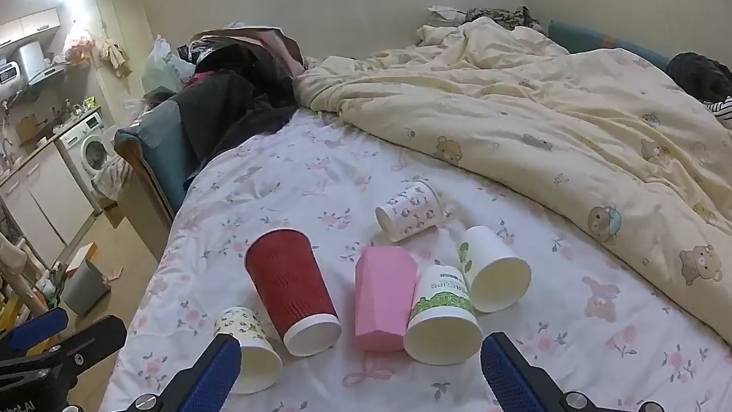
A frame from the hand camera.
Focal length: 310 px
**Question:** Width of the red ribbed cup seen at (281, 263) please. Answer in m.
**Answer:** Approximately 0.070 m.

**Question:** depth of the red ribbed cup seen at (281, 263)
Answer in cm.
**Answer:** Looks like 33.1 cm.

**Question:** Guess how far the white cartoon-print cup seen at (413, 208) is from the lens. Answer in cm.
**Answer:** I'd estimate 39.7 cm.

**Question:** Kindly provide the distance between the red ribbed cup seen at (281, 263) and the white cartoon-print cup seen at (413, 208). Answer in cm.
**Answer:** approx 18.1 cm

